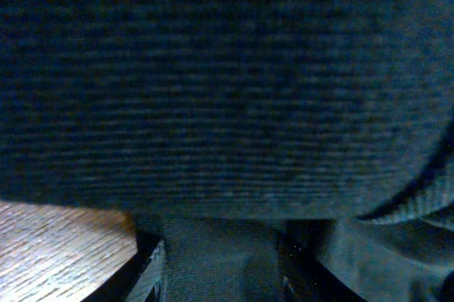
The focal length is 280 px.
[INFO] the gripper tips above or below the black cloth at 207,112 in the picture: Below.
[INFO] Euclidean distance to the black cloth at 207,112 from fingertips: 6.2 centimeters.
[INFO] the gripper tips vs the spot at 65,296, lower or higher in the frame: Higher.
